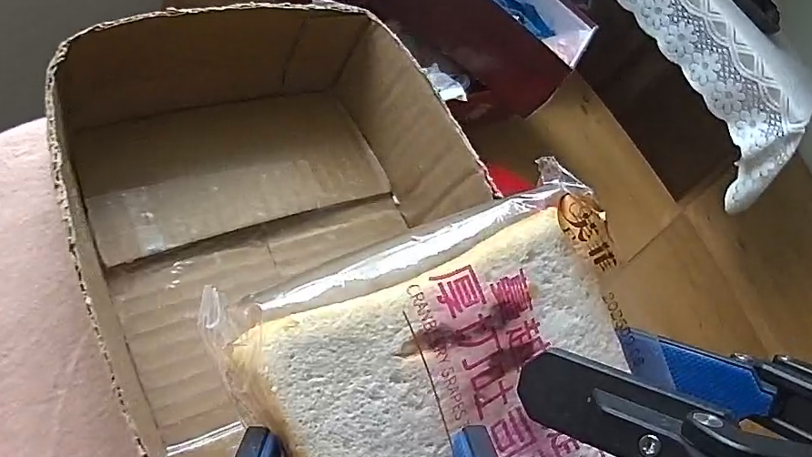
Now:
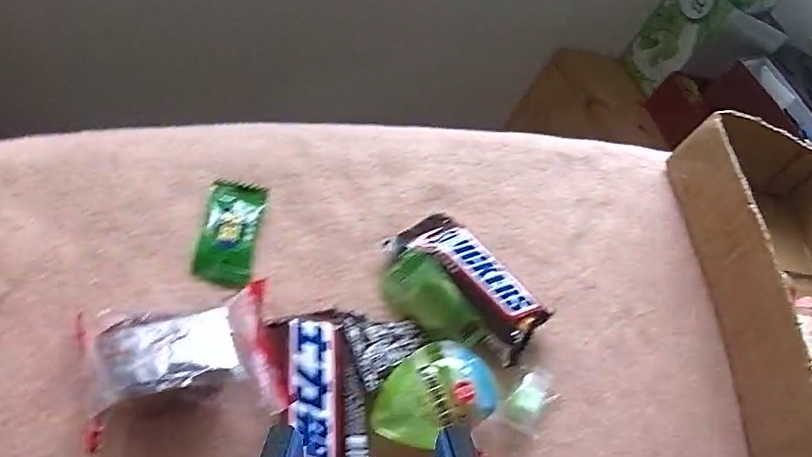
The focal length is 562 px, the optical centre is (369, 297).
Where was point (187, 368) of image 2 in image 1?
out of view
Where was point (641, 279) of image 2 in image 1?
out of view
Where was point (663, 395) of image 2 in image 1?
out of view
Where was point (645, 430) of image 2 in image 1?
out of view
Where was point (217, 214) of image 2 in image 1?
out of view
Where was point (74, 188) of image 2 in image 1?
out of view
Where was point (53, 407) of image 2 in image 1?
out of view
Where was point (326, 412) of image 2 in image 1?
out of view
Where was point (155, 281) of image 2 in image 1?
out of view
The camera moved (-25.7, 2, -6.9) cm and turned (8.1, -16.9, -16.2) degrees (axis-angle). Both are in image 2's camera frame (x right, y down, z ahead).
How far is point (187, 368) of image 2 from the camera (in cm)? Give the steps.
In image 1: out of view, so can't triangulate
Depth: about 17.1 cm
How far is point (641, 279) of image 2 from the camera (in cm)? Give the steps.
In image 1: out of view, so can't triangulate
Depth: about 29.3 cm
